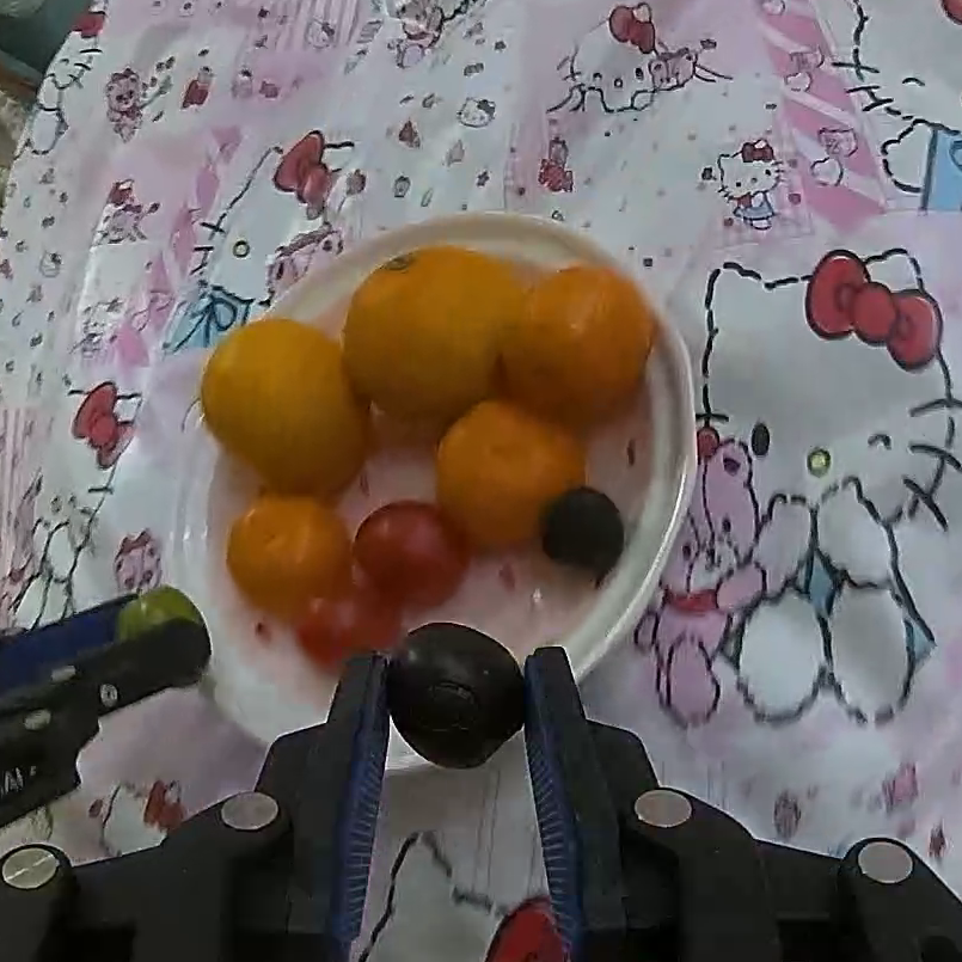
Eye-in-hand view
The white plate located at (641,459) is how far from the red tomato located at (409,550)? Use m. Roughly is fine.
0.07 m

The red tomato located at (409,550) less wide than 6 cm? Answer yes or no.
Yes

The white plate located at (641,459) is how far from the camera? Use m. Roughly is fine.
0.21 m

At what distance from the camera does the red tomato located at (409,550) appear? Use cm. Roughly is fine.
22 cm

